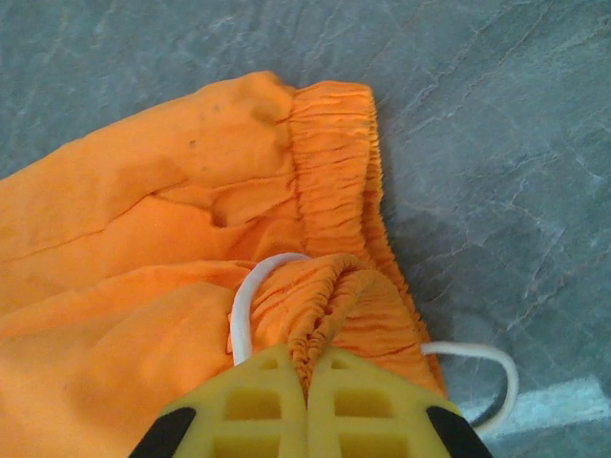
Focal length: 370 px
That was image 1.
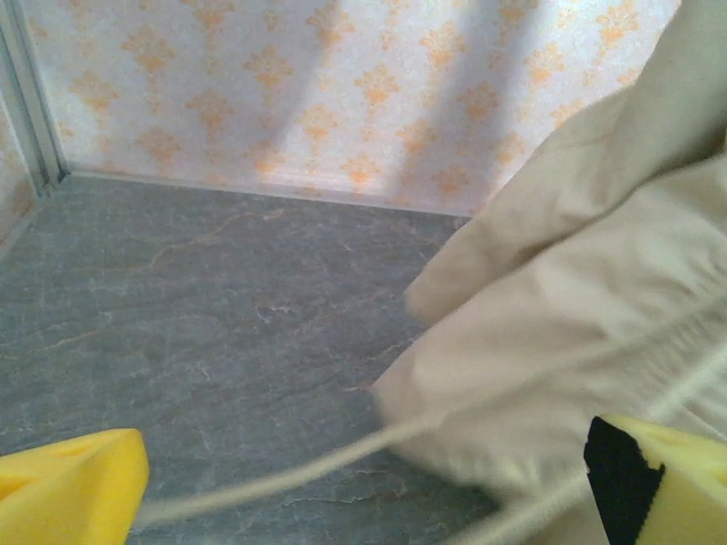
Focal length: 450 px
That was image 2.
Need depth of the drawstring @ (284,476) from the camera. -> about 35.4 centimeters
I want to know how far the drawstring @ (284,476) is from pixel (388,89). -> about 48.2 centimeters
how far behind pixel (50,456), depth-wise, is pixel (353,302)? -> about 43.4 centimeters
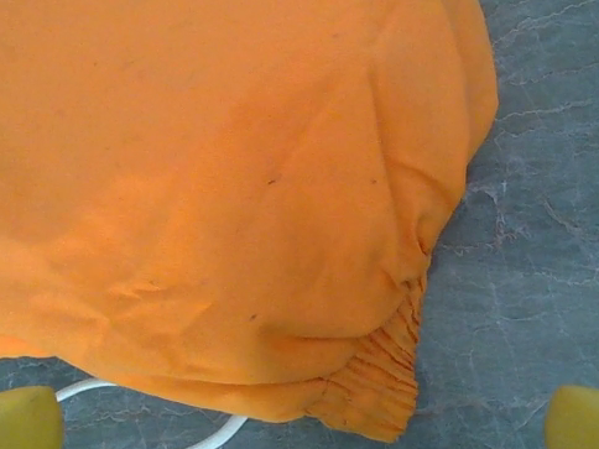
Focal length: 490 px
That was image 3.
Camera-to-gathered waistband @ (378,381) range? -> about 16.6 centimeters
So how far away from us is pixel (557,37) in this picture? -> about 23.3 centimeters
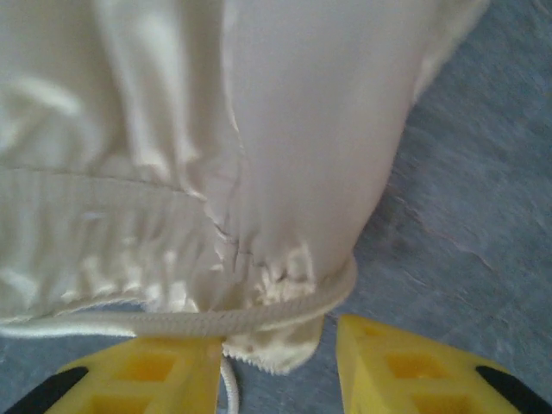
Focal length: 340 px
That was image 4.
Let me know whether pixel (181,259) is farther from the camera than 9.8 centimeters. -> yes
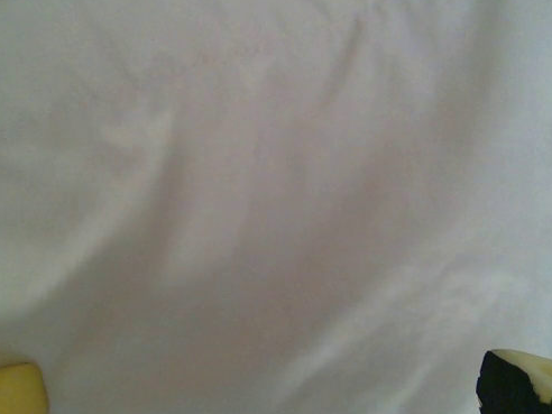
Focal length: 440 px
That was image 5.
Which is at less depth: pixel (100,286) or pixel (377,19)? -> pixel (100,286)
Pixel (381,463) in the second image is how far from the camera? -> about 37.9 centimeters
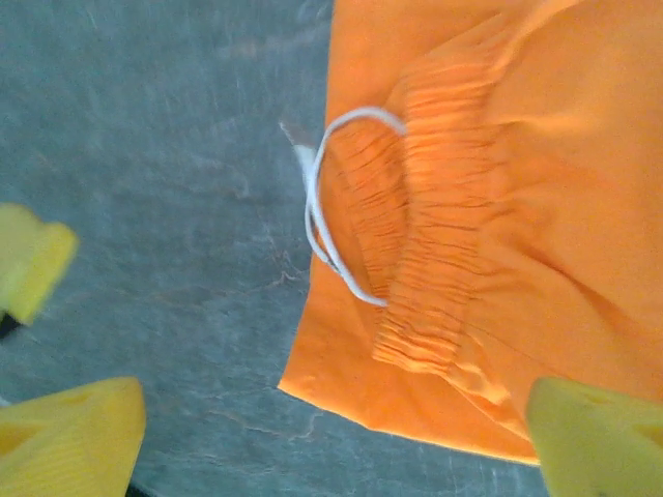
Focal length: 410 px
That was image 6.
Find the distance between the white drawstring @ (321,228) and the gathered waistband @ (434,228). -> about 7.4 centimeters
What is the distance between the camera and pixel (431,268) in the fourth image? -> about 13.0 centimeters
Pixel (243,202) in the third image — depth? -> about 14.7 centimeters
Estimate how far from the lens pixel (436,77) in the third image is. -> about 16.4 centimeters
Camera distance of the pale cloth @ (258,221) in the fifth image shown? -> about 11.7 centimeters
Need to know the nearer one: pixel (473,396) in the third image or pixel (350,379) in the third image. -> pixel (350,379) in the third image
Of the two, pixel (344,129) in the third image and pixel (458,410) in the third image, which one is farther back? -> pixel (458,410) in the third image
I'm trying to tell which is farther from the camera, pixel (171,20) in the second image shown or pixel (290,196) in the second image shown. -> pixel (290,196) in the second image shown
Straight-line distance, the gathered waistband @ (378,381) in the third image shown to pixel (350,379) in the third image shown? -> about 1.2 centimeters
